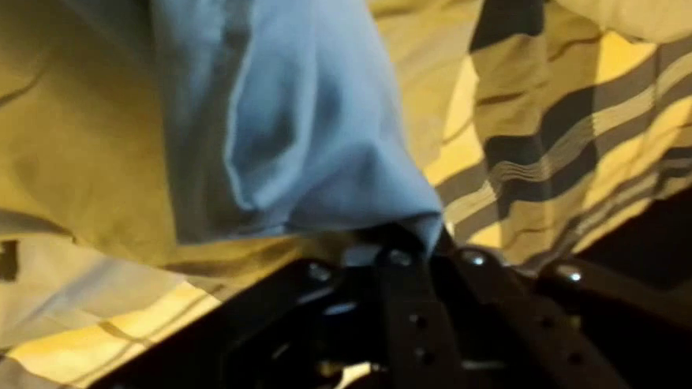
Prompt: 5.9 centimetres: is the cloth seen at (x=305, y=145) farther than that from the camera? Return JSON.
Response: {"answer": true}

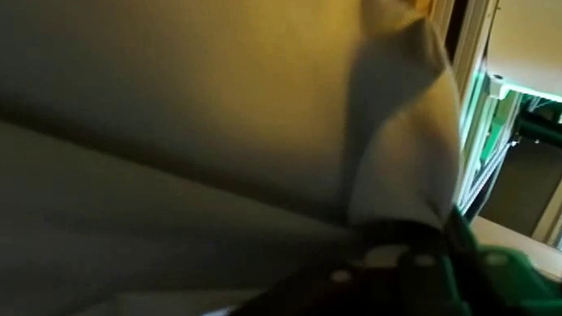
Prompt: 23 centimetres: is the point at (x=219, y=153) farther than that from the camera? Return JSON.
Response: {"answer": false}

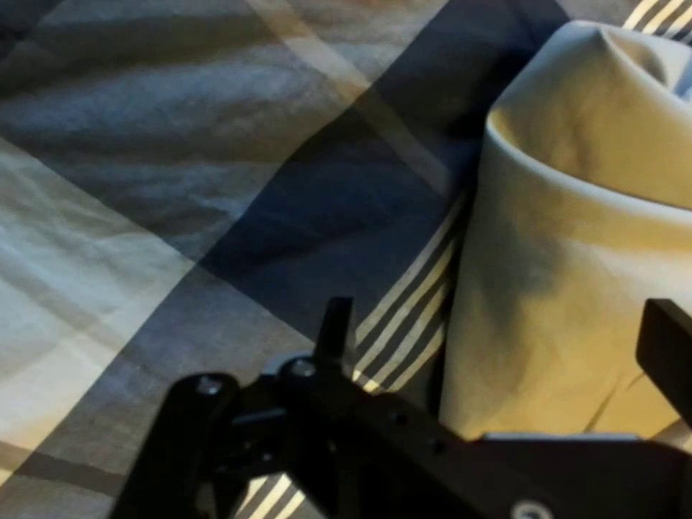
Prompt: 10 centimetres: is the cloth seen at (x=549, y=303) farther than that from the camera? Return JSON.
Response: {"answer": true}

